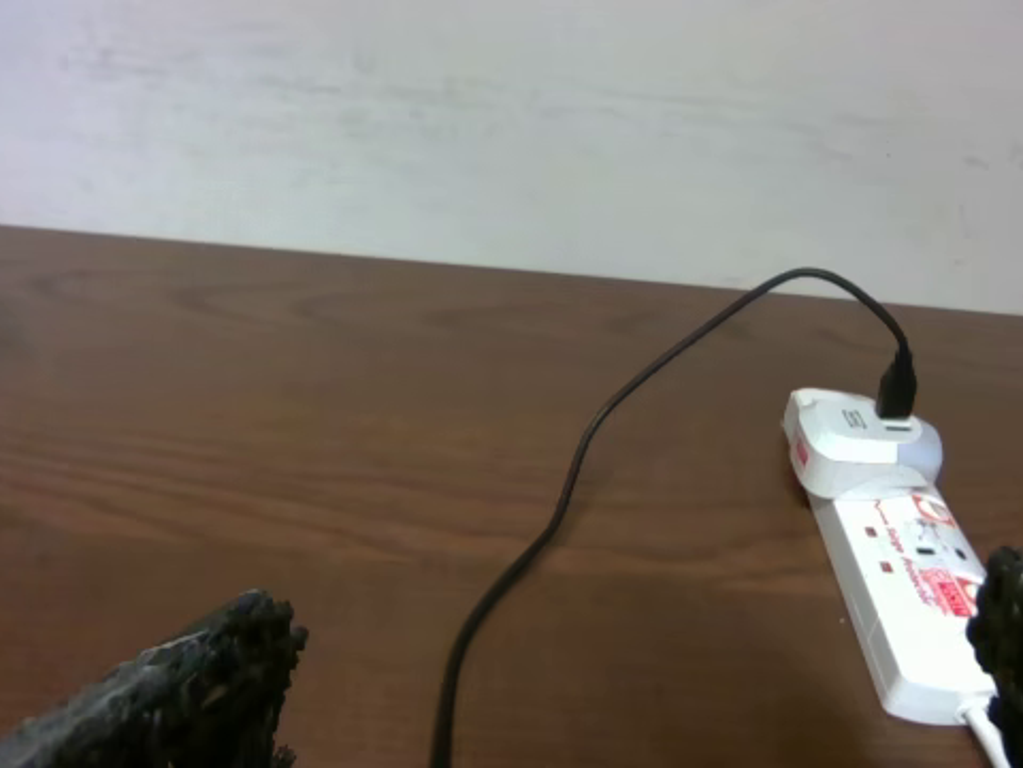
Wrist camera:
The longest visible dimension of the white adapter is 15.8 centimeters.
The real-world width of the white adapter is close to 6.5 centimeters.
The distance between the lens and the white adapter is 33.3 centimeters.
